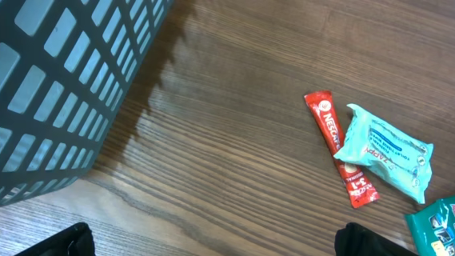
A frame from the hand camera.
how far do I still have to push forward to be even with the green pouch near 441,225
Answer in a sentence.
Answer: To be level with the green pouch near 441,225, the gripper must still advance 0.168 metres.
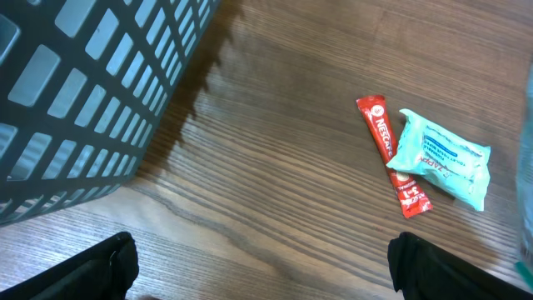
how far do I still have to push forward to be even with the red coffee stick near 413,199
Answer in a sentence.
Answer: To be level with the red coffee stick near 413,199, the gripper must still advance 0.192 metres.
